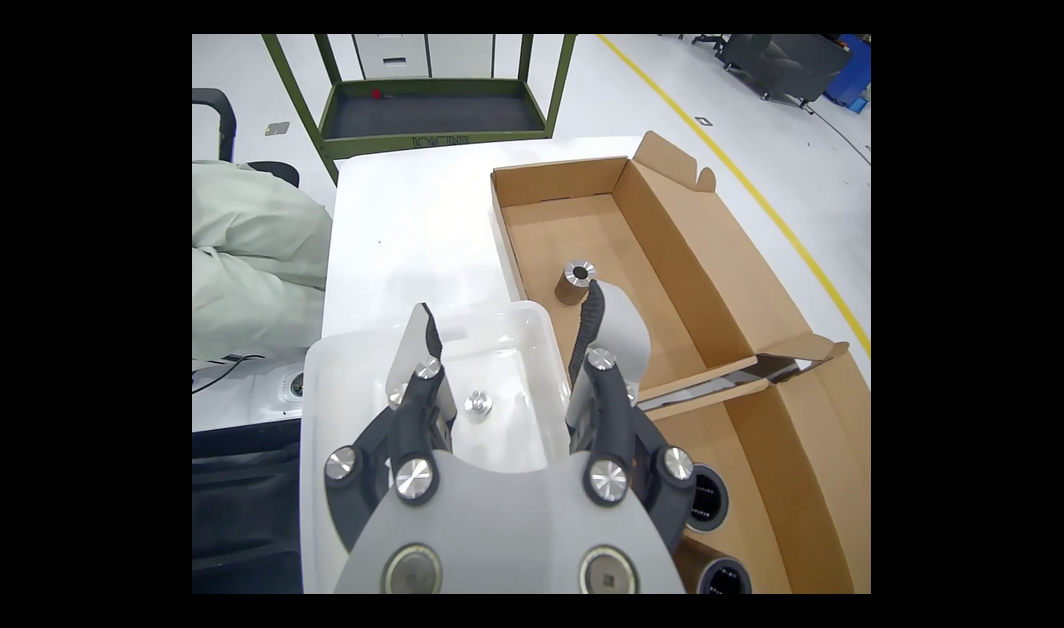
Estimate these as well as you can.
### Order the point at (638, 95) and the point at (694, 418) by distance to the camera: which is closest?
the point at (694, 418)

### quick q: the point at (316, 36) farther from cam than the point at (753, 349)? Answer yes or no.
yes

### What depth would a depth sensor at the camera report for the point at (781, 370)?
about 0.255 meters

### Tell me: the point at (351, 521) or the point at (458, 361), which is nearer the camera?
the point at (351, 521)

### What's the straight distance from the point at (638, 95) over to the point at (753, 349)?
about 2.366 meters

